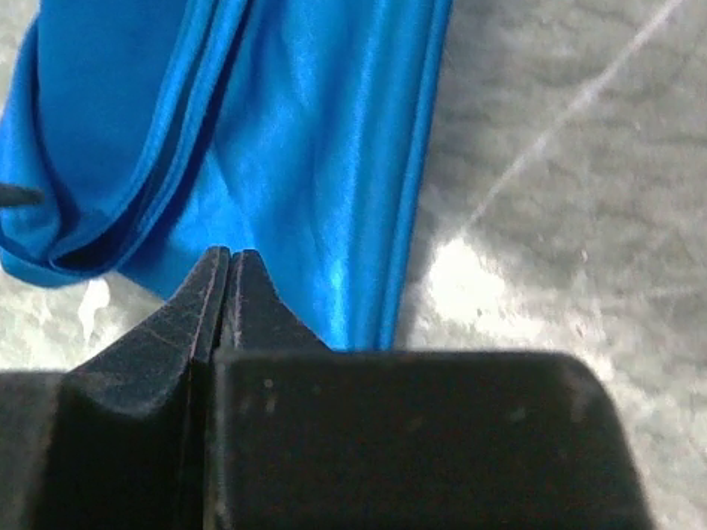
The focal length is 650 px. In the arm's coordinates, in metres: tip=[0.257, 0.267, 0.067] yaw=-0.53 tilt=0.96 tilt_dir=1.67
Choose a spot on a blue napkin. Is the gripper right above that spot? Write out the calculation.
Blue napkin: pixel (218, 112)
Spot straight below the gripper: (348, 227)
Offset right in the image ≈ -0.053 m
Offset up in the image ≈ 0.031 m
Image right, in the arm's axes = (cos(yaw), sin(yaw)) = (cos(-0.53), sin(-0.53)) = (0.863, -0.506)
Image up, in the arm's axes = (-sin(yaw), cos(yaw)) = (0.506, 0.863)
Move = offset right * image right + offset up * image up = -0.053 * (0.863, -0.506) + 0.031 * (0.506, 0.863) = (-0.030, 0.054) m
New position = tip + move = (0.257, 0.267) + (-0.030, 0.054) = (0.227, 0.321) m
Length of the move = sqrt((-0.030)^2 + 0.054^2) = 0.062 m
Lined up (within 0.02 m)? 0.062 >= 0.02, so no
